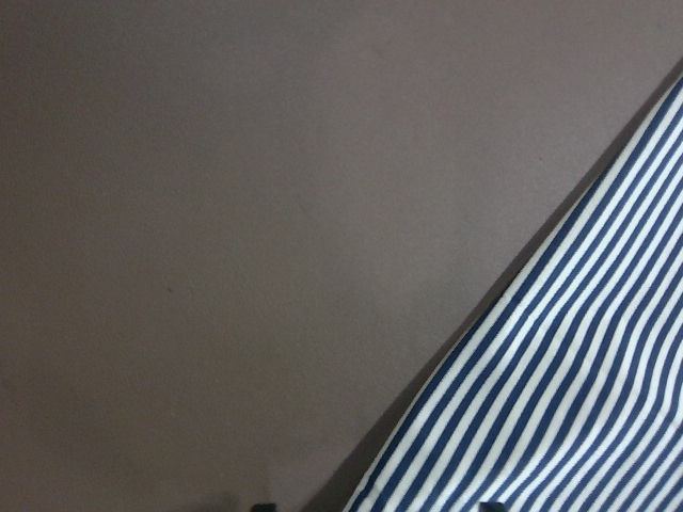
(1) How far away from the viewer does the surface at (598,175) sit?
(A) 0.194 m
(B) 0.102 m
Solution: A
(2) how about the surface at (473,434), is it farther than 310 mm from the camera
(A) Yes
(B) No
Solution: B
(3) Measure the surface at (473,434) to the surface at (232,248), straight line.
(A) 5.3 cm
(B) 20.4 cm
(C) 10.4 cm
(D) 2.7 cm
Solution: C
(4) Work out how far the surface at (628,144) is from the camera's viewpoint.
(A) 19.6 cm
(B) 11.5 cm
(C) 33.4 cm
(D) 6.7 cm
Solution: A
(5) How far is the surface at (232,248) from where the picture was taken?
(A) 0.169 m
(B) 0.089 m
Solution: A
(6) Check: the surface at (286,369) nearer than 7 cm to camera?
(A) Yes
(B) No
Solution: B
